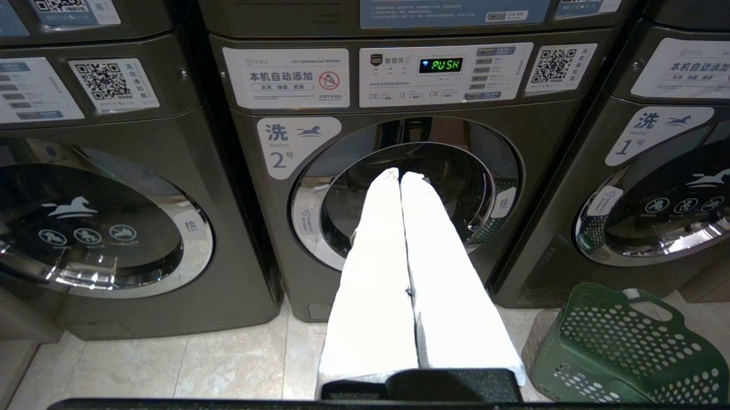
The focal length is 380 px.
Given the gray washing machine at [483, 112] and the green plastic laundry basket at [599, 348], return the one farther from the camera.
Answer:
the green plastic laundry basket
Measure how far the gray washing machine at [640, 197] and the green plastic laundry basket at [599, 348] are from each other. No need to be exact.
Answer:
22 inches
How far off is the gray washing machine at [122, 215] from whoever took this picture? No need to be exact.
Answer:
32 inches
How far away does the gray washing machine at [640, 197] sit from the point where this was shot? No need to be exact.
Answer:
35 inches
